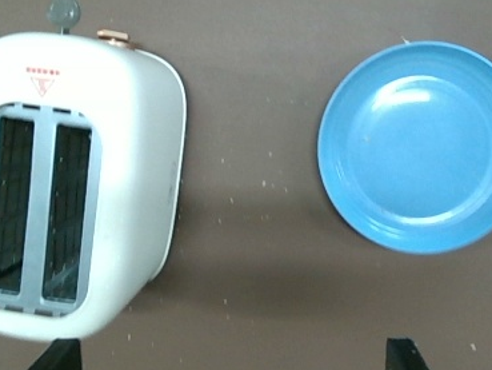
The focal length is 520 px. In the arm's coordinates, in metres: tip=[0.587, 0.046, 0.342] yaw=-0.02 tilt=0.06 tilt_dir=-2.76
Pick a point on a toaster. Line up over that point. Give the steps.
Toaster: pixel (66, 180)
Where the gripper would land: (279, 176)
Error right in the picture ~ -0.153 m
Error up in the picture ~ 0.020 m
Picture right, in the arm's axes = (cos(yaw), sin(yaw)) = (cos(-0.02), sin(-0.02)) = (1.000, -0.020)
Picture up, in the arm's axes = (-sin(yaw), cos(yaw)) = (0.020, 1.000)
Move = error right * picture right + error up * picture up = -0.153 * (1.000, -0.020) + 0.020 * (0.020, 1.000) = (-0.153, 0.023) m
Target = tip + move = (0.587, 0.046) + (-0.153, 0.023) = (0.434, 0.069) m
Length of the move = sqrt((-0.153)**2 + 0.023**2) = 0.155 m
Lined up before the move (within 0.02 m)? 0.155 >= 0.02, so no
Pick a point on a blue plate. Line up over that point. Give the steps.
Blue plate: pixel (424, 147)
Where the gripper would land: (279, 176)
Error right in the picture ~ 0.141 m
Error up in the picture ~ 0.027 m
Picture right, in the arm's axes = (cos(yaw), sin(yaw)) = (cos(-0.02), sin(-0.02)) = (1.000, -0.020)
Picture up, in the arm's axes = (-sin(yaw), cos(yaw)) = (0.020, 1.000)
Move = error right * picture right + error up * picture up = 0.141 * (1.000, -0.020) + 0.027 * (0.020, 1.000) = (0.142, 0.024) m
Target = tip + move = (0.587, 0.046) + (0.142, 0.024) = (0.729, 0.070) m
Length of the move = sqrt(0.142**2 + 0.024**2) = 0.144 m
Lined up before the move (within 0.02 m)? 0.144 >= 0.02, so no
